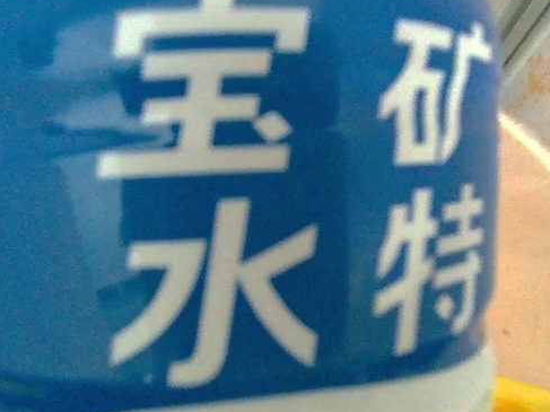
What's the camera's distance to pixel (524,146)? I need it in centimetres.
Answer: 14.5 cm.
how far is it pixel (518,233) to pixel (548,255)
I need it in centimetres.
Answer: 1.2 cm.
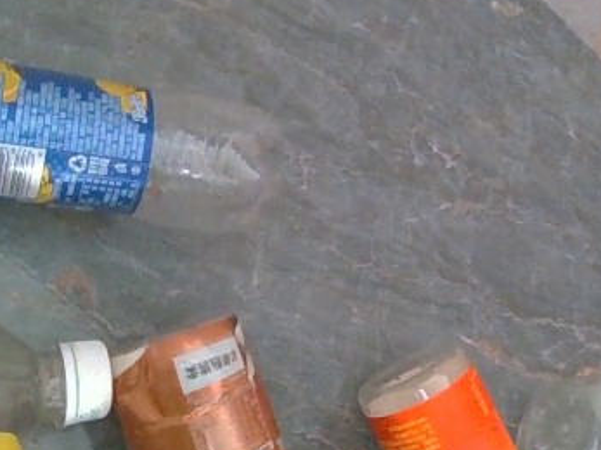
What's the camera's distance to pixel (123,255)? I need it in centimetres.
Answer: 32.6 cm.
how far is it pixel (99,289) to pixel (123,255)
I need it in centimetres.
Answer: 2.0 cm.
